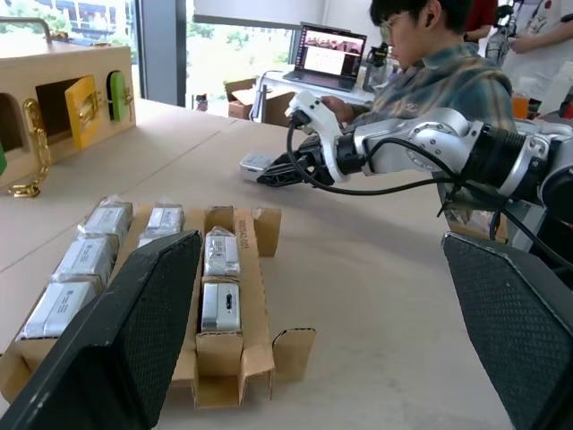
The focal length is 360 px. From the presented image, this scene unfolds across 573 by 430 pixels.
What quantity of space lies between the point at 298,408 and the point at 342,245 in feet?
0.61

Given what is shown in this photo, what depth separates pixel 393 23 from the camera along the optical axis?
2.894 feet

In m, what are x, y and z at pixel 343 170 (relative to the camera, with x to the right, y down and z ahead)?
(0.062, -0.050, 0.386)

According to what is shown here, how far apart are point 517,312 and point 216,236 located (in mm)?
208

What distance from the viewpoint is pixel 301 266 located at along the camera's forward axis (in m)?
0.32

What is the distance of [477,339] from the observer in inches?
3.26

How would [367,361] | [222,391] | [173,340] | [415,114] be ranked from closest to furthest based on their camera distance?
[173,340]
[222,391]
[367,361]
[415,114]

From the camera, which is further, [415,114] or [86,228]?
[415,114]

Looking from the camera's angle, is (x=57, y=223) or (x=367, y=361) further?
(x=57, y=223)

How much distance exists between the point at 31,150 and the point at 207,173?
7.90 inches

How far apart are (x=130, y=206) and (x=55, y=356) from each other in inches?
10.25

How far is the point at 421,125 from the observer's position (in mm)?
332

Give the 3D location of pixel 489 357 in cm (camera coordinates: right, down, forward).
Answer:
(4.5, 3.2, 7.8)

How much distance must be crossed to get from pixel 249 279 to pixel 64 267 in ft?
0.39

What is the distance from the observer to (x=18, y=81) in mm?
362

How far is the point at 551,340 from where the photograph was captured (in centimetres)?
6.0

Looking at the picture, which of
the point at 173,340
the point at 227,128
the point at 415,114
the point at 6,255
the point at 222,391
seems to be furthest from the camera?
the point at 415,114

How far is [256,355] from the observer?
19.0cm

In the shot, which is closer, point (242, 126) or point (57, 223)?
point (57, 223)

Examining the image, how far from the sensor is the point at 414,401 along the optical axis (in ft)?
0.71

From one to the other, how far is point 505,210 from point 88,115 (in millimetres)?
498

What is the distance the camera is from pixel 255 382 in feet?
0.69

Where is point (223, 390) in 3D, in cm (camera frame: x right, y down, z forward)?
(-3.6, 9.9, 19.9)
